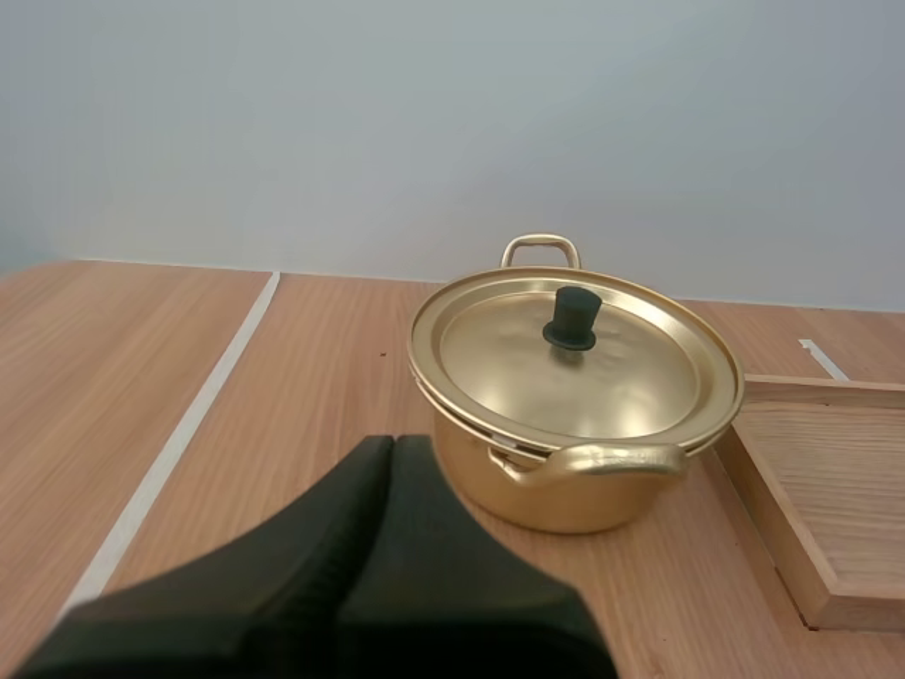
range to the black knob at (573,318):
28cm
